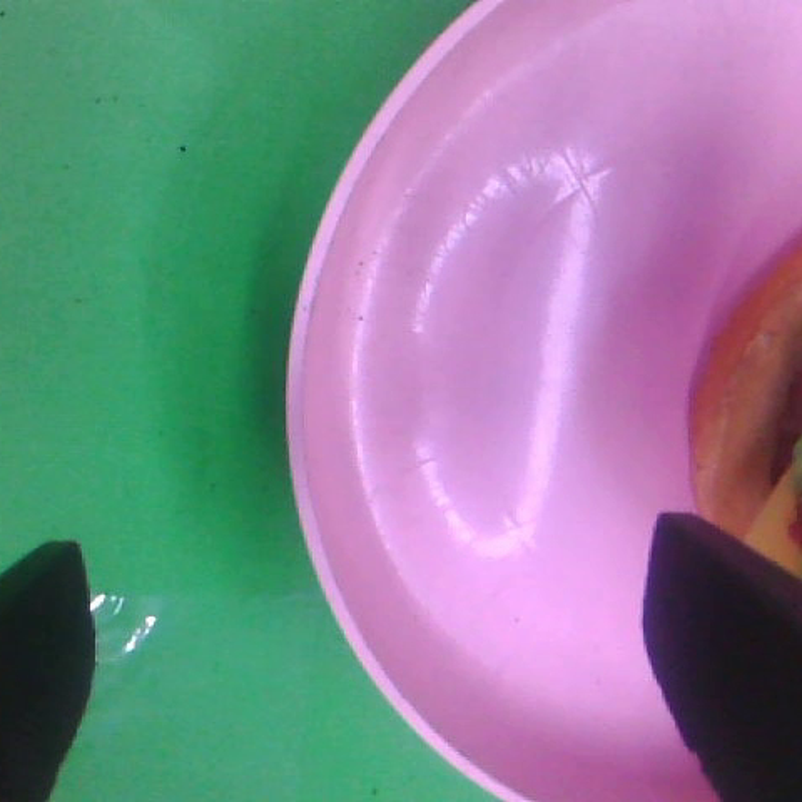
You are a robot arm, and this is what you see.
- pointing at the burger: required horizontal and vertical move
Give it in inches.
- right: 3.8 in and up: 0.2 in
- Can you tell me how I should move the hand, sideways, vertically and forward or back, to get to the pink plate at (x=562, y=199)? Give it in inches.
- right: 1.9 in, up: 1.7 in and forward: 3.2 in
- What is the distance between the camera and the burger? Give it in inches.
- 7.2 in
